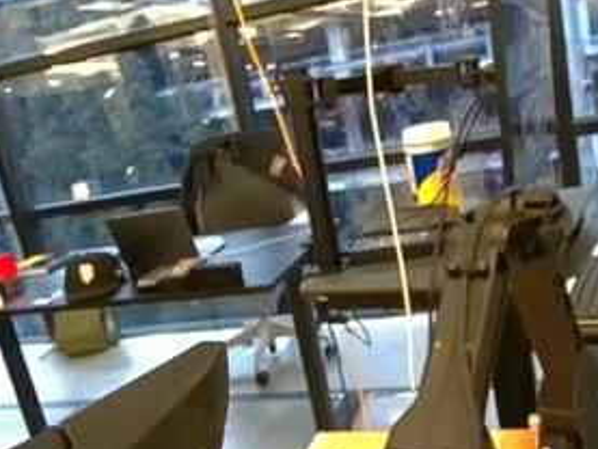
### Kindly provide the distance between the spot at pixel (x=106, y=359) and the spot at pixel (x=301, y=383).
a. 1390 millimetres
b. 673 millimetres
a.

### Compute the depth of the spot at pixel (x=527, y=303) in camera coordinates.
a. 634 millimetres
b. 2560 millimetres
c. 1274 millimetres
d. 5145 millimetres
a.

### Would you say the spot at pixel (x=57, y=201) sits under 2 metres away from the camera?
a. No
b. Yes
a.

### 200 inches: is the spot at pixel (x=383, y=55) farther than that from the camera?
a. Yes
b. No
b.

